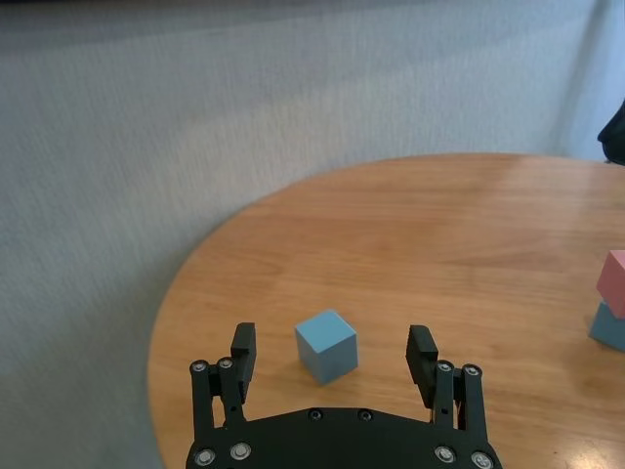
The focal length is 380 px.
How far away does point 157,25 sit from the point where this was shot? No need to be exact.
37 centimeters
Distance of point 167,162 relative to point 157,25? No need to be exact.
13 centimeters
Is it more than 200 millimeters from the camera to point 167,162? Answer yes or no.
yes
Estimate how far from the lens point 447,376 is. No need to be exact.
14 centimeters
